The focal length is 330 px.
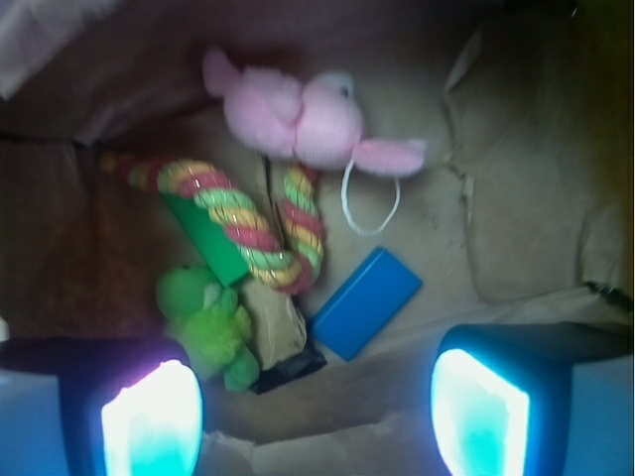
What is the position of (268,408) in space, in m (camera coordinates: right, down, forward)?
(-0.018, 0.089, 0.173)

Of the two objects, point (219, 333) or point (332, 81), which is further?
point (219, 333)

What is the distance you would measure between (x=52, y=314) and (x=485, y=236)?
0.750 ft

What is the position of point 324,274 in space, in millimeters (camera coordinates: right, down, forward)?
(14, 20, 197)

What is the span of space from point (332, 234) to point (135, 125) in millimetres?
131

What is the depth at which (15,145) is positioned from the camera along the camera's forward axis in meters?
0.127

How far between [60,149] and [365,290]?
6.80 inches

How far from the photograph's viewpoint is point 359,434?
131mm

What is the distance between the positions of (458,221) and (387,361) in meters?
0.091

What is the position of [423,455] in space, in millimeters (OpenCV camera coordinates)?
(46, 81, 119)

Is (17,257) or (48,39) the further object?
(17,257)

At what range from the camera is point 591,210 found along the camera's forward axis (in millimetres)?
164

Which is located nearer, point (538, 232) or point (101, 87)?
point (101, 87)

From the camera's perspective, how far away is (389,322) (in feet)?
0.642

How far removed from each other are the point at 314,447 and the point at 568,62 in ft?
0.713

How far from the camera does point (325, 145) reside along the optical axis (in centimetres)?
13.3

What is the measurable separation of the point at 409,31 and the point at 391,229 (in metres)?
0.107

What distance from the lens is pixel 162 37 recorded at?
138 mm

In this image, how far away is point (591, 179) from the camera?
16.1 cm

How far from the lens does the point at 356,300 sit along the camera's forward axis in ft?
0.599

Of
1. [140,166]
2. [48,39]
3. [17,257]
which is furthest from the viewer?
[140,166]

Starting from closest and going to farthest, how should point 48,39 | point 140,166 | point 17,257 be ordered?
1. point 48,39
2. point 17,257
3. point 140,166

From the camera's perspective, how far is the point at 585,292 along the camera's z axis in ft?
0.525
